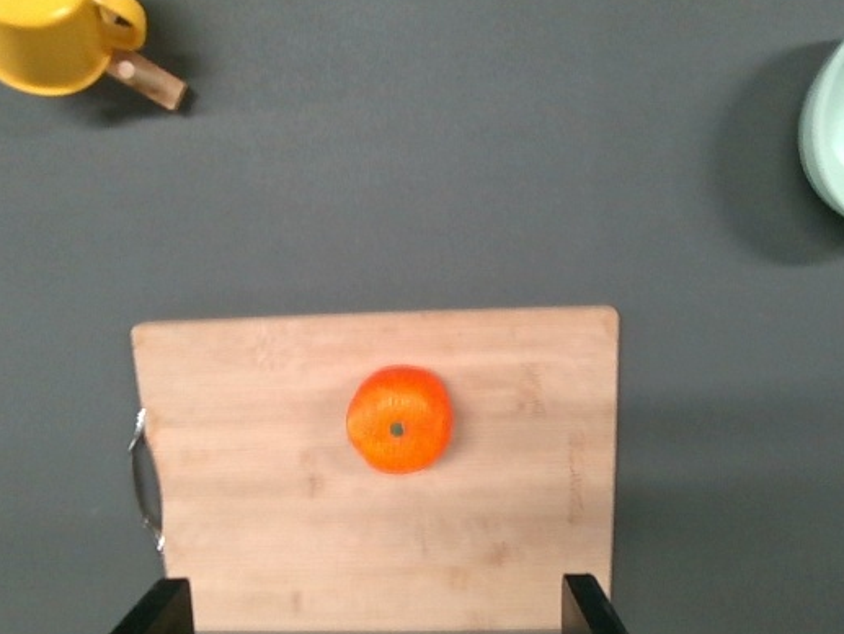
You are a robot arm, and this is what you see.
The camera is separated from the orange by 382 millimetres.
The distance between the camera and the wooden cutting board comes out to 467 millimetres.
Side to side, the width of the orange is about 64 millimetres.
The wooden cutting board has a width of 325 millimetres.
